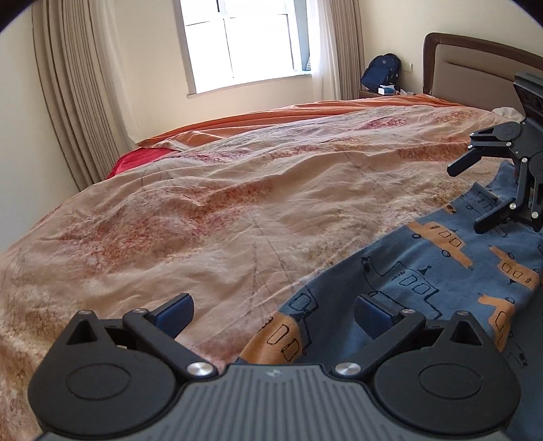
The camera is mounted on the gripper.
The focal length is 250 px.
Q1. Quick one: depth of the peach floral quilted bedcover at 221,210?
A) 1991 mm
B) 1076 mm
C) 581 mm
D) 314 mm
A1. D

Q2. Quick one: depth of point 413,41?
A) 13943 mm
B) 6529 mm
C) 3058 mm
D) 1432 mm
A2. D

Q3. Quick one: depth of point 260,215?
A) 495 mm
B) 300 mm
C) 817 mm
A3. B

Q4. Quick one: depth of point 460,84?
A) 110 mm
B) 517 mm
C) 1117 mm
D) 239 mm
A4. C

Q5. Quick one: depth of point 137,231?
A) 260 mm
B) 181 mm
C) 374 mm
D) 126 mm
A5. A

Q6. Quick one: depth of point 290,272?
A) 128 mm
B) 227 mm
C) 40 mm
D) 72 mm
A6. B

